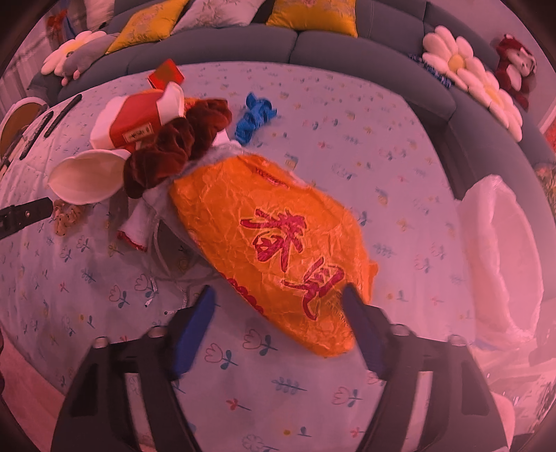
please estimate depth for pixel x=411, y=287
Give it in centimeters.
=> 16.0 centimetres
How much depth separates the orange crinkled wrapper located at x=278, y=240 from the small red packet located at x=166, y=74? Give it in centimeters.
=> 12.7 centimetres
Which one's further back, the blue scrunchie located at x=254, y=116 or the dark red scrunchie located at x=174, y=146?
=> the blue scrunchie
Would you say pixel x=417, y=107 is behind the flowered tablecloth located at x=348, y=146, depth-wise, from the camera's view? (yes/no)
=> yes
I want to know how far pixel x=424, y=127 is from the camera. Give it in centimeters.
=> 69.1 centimetres
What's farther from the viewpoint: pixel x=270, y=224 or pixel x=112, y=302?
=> pixel x=112, y=302
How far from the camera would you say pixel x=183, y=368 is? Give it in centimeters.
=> 6.4 centimetres
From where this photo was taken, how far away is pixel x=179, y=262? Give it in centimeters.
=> 15.5 centimetres
